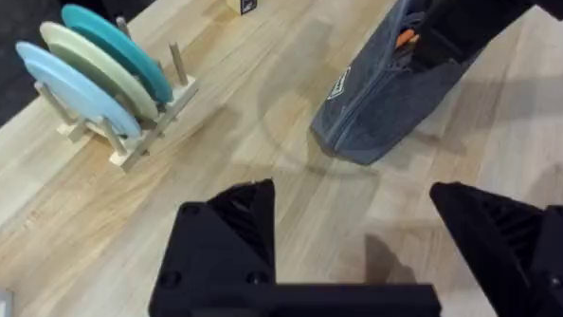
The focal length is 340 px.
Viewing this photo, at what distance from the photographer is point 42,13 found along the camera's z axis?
1.698m

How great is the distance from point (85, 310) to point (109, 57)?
20.3 centimetres

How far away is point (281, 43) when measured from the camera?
44.4cm

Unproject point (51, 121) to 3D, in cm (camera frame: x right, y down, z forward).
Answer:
(-24.4, -4.0, 36.3)

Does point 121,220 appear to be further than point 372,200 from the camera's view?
No

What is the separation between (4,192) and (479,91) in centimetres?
52.4

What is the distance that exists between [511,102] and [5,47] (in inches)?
77.92

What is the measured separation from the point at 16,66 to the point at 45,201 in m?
1.599

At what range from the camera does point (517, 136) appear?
1.287ft

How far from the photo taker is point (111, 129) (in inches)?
11.76

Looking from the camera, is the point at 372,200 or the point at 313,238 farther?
the point at 372,200

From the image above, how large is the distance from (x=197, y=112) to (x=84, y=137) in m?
0.118

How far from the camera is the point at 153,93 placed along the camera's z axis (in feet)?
1.070

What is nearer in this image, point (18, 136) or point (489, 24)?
point (489, 24)

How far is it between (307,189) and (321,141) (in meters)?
0.059

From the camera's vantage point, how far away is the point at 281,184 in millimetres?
343

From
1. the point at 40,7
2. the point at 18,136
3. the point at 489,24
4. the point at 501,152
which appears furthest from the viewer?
the point at 40,7

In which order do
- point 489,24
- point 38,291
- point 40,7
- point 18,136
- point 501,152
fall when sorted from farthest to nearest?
1. point 40,7
2. point 501,152
3. point 18,136
4. point 38,291
5. point 489,24

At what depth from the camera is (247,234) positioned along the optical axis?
0.418 feet

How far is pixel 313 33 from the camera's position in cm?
45.7

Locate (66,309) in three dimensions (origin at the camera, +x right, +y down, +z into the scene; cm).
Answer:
(-17.4, 12.2, 27.4)

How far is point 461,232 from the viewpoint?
0.155 meters

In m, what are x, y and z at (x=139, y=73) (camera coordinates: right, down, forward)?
(-0.122, -0.073, 0.297)
